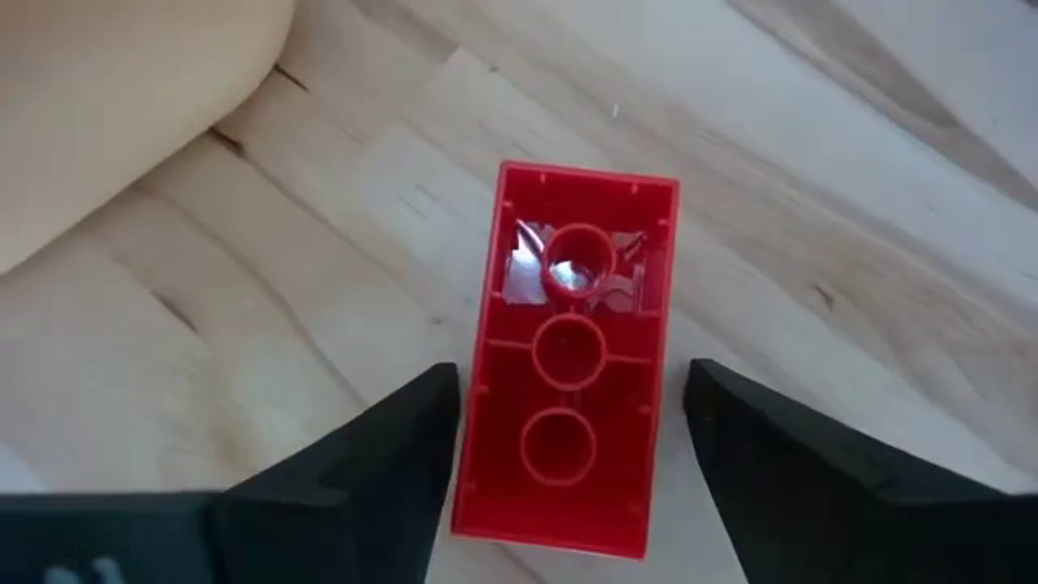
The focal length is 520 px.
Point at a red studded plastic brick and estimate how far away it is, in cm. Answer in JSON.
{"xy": [568, 367], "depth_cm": 9.4}
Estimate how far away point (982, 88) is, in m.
0.105
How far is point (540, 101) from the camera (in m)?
0.108
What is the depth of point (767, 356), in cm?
10.0
